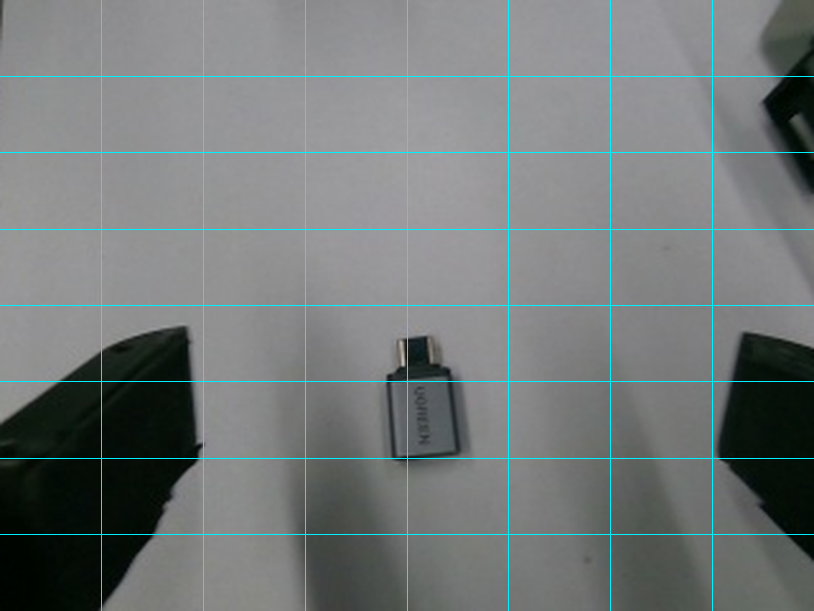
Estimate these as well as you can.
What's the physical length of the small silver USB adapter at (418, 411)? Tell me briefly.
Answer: Around 2.6 cm, longest side.
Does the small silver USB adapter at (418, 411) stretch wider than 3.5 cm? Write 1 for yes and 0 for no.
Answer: 0
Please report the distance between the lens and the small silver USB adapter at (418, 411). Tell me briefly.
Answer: 11.8 cm.
